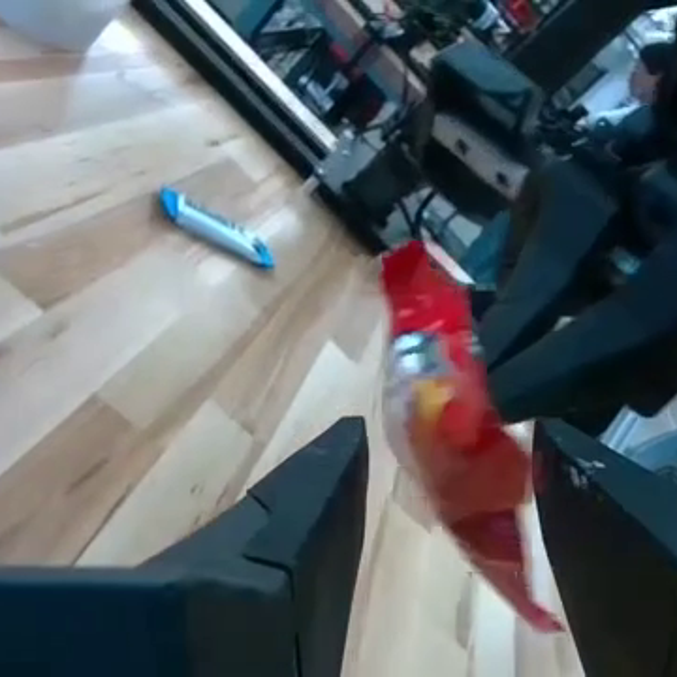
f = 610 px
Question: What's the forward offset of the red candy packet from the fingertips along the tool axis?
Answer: 0.008 m

